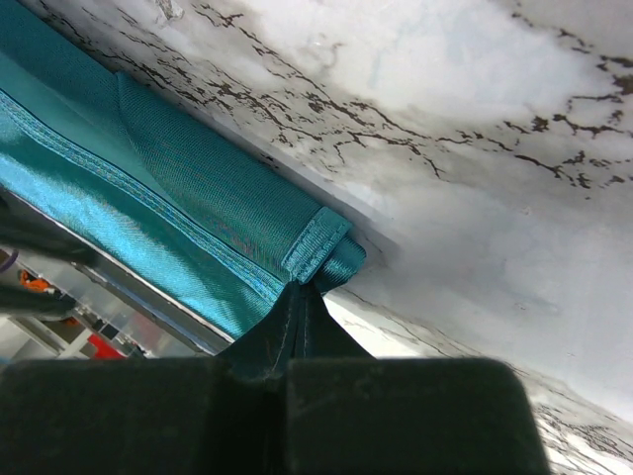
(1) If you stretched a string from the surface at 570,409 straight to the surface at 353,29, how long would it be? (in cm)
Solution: 13.1 centimeters
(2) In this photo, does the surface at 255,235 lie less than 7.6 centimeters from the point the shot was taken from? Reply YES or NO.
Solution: NO
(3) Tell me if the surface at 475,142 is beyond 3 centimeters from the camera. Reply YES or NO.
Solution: YES
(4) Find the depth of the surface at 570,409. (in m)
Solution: 0.124 meters
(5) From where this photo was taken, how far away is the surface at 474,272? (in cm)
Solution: 10.0 centimeters
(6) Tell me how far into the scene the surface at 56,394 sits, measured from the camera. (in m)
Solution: 0.032 meters
